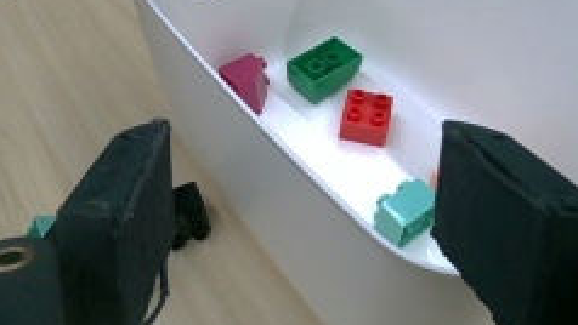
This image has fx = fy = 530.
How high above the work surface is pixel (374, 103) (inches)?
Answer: 1.1 inches.
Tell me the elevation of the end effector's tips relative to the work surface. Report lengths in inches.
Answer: 8.1 inches.
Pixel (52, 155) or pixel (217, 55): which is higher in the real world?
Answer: Pixel (217, 55).
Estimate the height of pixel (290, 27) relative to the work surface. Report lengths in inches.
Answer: 1.2 inches.
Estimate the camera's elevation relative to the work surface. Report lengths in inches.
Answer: 11.6 inches.
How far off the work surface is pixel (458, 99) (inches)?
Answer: 1.0 inches.
